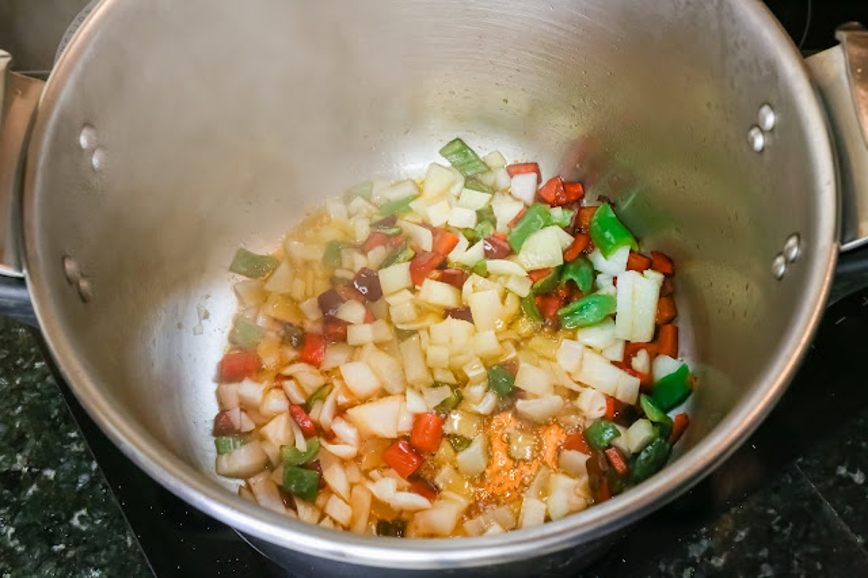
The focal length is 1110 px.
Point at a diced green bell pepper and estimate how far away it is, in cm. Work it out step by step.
Location: (587, 311)
Opposite edges: (560, 320), (616, 300)
Apparent size = √((616 − 560)² + (320 − 300)²) = 59 px
True size ≈ 2.7 cm
Depth = focal length × true size / apparent size = 1110 × 2.7 / 59 = 50.8 cm
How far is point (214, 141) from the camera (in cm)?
50.6
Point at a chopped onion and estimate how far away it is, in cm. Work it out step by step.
Location: (377, 417)
Opposite edges: (353, 422), (400, 410)
Apparent size = √((400 − 353)² + (422 − 410)²) = 49 px
True size ≈ 2.1 cm
Depth = focal length × true size / apparent size = 1110 × 2.1 / 49 = 47.6 cm
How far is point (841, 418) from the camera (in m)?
0.47
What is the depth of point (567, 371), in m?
0.50
